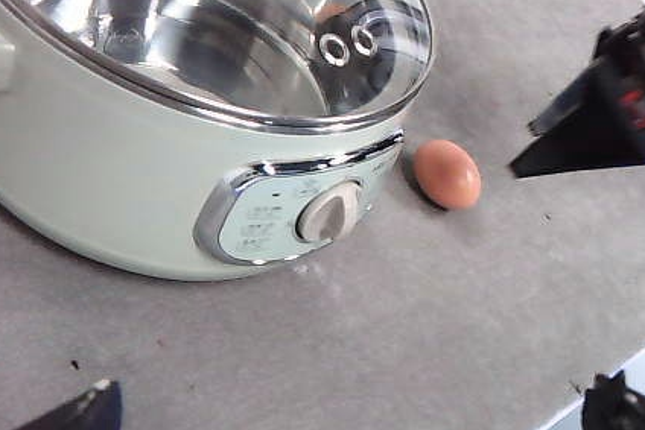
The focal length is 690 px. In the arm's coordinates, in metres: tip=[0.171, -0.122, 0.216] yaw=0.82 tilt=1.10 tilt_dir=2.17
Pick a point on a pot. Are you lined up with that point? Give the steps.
Pot: at (149, 187)
Going straight down, the gripper lands: below the picture
Offset right in the picture: about -0.047 m
Offset up in the picture: about 0.153 m
Picture right, in the arm's axes = (cos(yaw), sin(yaw)) = (cos(0.82), sin(0.82)) = (0.682, 0.731)
Picture up, in the arm's axes = (-sin(yaw), cos(yaw)) = (-0.731, 0.682)
Move = offset right * picture right + offset up * picture up = -0.047 * (0.682, 0.731) + 0.153 * (-0.731, 0.682) = (-0.144, 0.070) m
New position = tip + move = (0.171, -0.122) + (-0.144, 0.070) = (0.027, -0.052) m
Length of the move = sqrt((-0.144)^2 + 0.070^2) = 0.160 m
Lined up (within 0.02 m)? 0.160 >= 0.02, so no
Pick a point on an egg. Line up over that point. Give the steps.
Egg: at (448, 173)
Going straight down, the gripper lands: below the picture
Offset right in the picture: about 0.152 m
Offset up in the picture: about 0.311 m
Picture right, in the arm's axes = (cos(yaw), sin(yaw)) = (cos(0.82), sin(0.82)) = (0.682, 0.731)
Picture up, in the arm's axes = (-sin(yaw), cos(yaw)) = (-0.731, 0.682)
Move = offset right * picture right + offset up * picture up = 0.152 * (0.682, 0.731) + 0.311 * (-0.731, 0.682) = (-0.124, 0.323) m
New position = tip + move = (0.171, -0.122) + (-0.124, 0.323) = (0.047, 0.201) m
Length of the move = sqrt((-0.124)^2 + 0.323^2) = 0.346 m
Lined up to begin with (within 0.02 m)? 0.346 >= 0.02, so no
